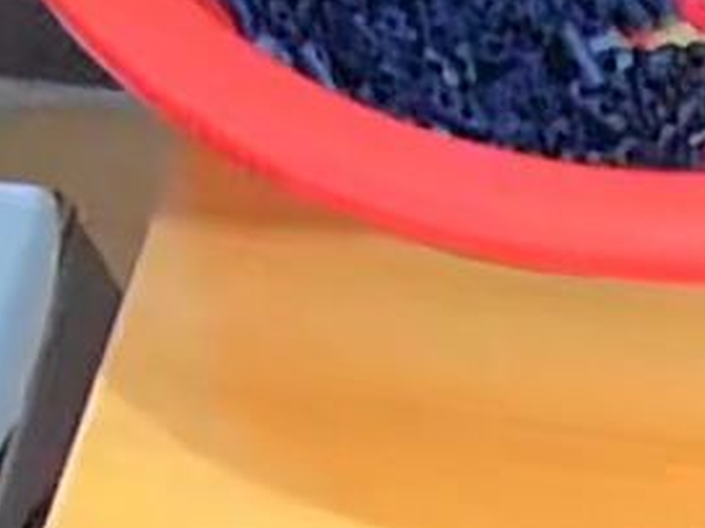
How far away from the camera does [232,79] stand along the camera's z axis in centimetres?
32.7

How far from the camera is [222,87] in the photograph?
0.326 meters

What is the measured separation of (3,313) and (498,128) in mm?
388

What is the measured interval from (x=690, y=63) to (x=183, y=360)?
0.152m

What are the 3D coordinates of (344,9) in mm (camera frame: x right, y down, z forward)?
(-1, -64, 422)

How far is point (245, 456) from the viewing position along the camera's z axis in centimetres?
42.7

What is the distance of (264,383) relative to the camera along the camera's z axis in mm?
432

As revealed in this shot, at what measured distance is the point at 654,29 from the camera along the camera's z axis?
438mm

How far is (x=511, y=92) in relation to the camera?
420mm

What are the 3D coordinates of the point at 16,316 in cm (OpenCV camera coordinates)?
(-14.5, 2.3, 74.0)

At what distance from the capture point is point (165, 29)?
338mm

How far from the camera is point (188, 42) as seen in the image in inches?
13.21

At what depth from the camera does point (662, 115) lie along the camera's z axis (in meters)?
0.418

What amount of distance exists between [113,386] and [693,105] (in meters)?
0.164

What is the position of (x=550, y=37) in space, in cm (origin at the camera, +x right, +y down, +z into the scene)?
(5.2, -5.9, 43.3)
